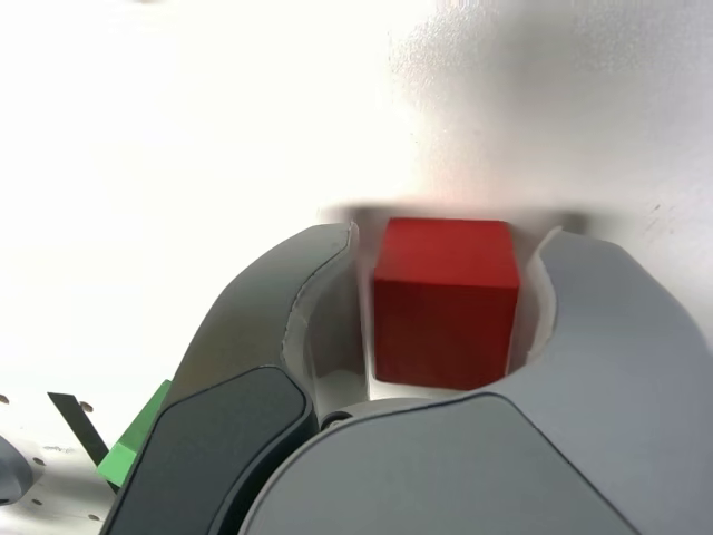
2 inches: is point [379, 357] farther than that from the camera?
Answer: yep
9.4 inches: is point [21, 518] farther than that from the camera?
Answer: yep
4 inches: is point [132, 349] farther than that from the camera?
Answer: yep
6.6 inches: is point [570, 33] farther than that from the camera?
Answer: nope
